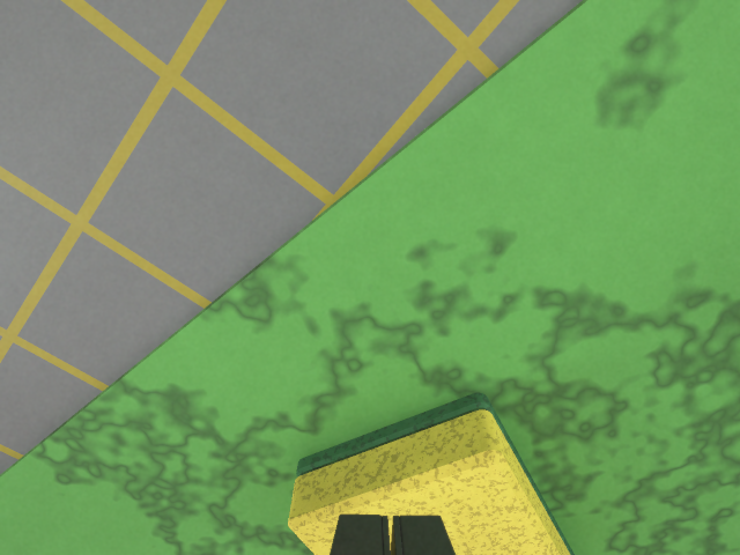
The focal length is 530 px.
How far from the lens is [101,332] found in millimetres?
149

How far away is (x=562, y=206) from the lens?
0.13m

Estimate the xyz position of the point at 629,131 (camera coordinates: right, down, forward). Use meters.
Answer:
(0.058, -0.033, 0.117)

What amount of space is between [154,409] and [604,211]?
13.8cm

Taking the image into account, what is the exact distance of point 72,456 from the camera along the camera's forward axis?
0.17 metres

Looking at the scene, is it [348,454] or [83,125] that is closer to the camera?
[83,125]

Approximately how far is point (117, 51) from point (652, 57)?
0.11m

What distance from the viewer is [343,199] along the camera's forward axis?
126 millimetres

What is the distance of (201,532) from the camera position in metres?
0.19

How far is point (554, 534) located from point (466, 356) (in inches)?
2.58

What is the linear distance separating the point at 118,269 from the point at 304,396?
0.06 metres

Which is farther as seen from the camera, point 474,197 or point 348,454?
point 348,454

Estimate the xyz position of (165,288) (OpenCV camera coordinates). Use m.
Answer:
(-0.055, 0.003, 0.142)

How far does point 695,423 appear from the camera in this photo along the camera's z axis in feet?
0.52

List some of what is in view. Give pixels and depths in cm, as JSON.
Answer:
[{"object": "sponge", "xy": [430, 479], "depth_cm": 13.8}]

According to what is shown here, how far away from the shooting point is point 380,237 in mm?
131

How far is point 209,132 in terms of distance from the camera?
121 mm

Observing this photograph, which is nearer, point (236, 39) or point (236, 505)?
point (236, 39)
